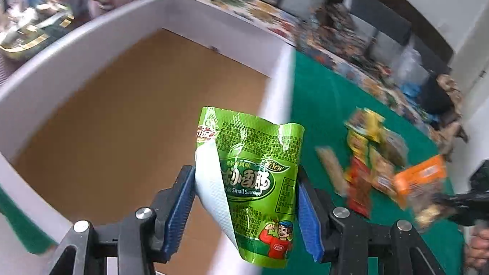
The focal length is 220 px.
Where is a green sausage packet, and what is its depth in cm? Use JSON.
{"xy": [257, 183], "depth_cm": 9.2}
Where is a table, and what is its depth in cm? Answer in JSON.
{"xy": [329, 96], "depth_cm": 57.4}
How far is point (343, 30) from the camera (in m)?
1.174
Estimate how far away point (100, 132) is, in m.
0.260
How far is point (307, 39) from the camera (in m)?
1.053
